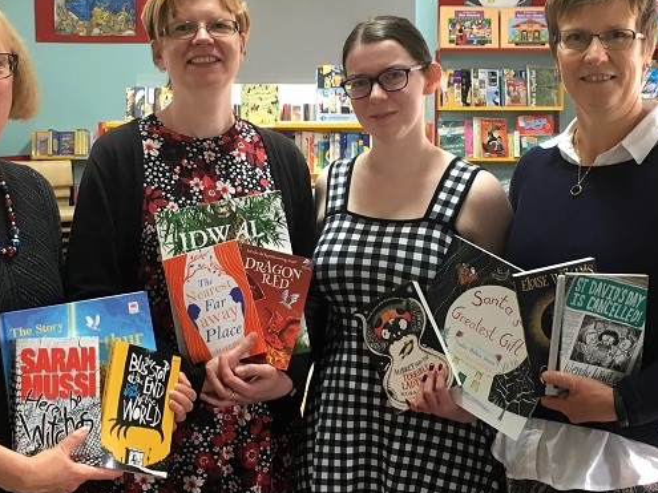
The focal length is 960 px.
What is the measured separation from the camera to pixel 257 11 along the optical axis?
889cm

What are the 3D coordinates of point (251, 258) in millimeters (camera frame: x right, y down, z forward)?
(-155, 24, 1924)

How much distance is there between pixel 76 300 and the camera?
6.03ft

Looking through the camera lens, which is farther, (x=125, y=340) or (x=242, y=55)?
(x=242, y=55)

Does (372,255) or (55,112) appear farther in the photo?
(55,112)

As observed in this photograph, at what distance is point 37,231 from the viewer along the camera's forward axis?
1.78 meters

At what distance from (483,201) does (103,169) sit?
2.65ft

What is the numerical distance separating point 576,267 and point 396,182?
545 mm

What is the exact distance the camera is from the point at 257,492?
2.04 metres

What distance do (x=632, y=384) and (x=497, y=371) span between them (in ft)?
0.78

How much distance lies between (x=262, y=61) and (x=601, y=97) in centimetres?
739

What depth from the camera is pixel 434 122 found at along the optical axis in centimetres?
883

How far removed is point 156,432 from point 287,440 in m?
0.49

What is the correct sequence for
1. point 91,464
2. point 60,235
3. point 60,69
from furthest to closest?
point 60,69
point 60,235
point 91,464

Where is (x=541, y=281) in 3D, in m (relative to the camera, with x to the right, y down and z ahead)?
(0.38, 0.06, 1.71)

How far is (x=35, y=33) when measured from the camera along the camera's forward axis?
9160 mm

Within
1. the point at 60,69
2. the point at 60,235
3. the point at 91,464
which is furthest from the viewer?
the point at 60,69

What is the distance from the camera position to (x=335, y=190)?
2.16 m

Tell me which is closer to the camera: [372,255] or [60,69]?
[372,255]

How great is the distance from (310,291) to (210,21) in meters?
0.62

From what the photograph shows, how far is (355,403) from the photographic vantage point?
2.02 m

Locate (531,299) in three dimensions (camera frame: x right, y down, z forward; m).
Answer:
(0.36, 0.10, 1.74)

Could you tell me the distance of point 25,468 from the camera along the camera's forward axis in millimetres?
1552
